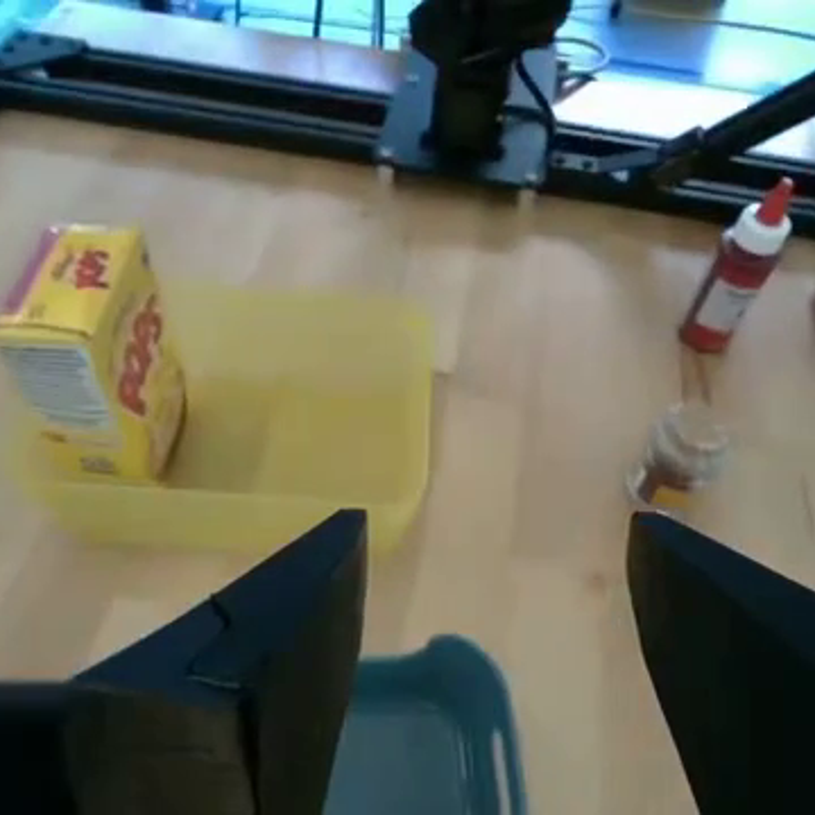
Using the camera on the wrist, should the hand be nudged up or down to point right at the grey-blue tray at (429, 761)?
Down from the camera's view.
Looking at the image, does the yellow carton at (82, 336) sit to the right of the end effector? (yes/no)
no
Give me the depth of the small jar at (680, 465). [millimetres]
The camera is 361 mm from the small jar at (680, 465).
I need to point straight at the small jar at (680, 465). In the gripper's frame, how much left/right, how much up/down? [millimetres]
Aligning the claw with the small jar at (680, 465) in the tool frame takes 114 mm right and 91 mm down.
